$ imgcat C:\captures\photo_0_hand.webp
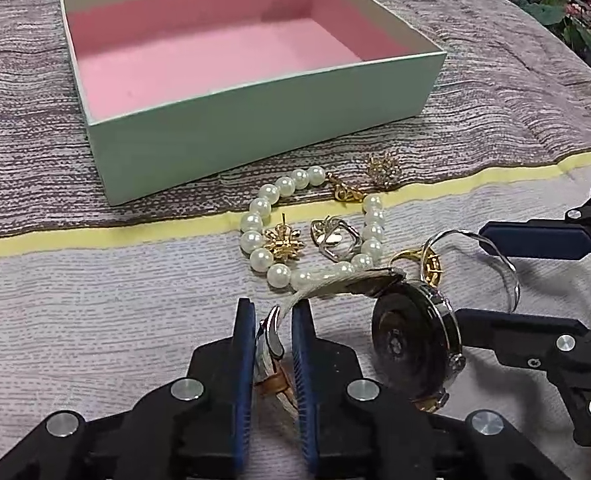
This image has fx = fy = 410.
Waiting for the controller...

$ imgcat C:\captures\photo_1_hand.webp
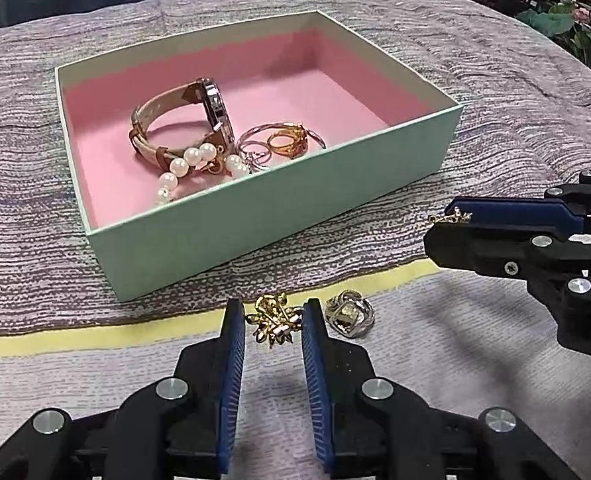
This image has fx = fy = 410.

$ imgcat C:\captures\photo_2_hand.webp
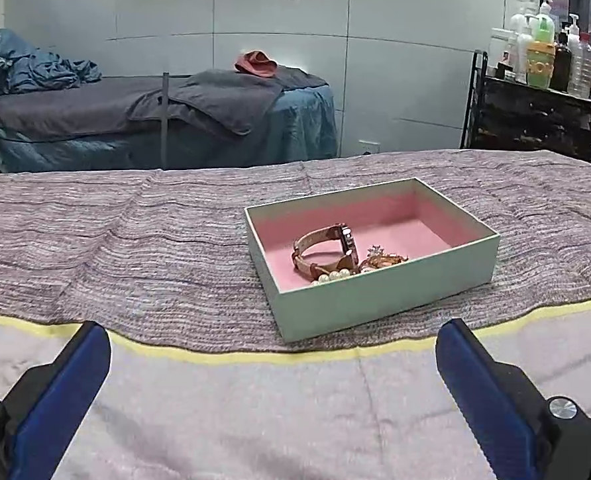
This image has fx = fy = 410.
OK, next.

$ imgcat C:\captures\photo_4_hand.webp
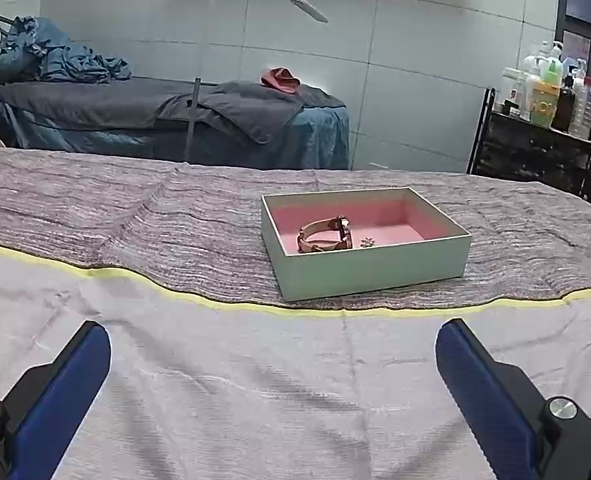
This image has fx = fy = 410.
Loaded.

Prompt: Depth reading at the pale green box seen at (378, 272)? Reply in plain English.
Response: Maybe 383 mm.

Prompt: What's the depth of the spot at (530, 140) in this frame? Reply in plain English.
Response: I'd estimate 959 mm.

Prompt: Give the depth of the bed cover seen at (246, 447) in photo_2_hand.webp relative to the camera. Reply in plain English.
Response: Roughly 206 mm from the viewpoint.

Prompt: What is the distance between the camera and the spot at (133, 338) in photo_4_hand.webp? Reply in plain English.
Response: Approximately 283 mm.

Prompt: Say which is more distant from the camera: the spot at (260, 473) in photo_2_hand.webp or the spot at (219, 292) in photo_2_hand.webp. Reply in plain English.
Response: The spot at (219, 292) in photo_2_hand.webp is the more distant one.

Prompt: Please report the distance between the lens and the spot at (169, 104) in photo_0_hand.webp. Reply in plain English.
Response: 143 mm or so.

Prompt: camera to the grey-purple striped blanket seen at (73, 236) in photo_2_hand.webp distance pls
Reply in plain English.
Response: Roughly 416 mm from the viewpoint.

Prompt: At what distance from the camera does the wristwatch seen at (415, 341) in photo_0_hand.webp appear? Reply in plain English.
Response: 115 mm.

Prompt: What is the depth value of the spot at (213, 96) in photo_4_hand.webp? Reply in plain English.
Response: Estimated at 1117 mm.

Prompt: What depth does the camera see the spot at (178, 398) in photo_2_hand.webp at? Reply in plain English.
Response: The depth is 240 mm.

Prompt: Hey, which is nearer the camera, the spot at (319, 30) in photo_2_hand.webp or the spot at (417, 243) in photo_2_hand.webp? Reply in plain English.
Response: It looks like the spot at (417, 243) in photo_2_hand.webp is nearer.

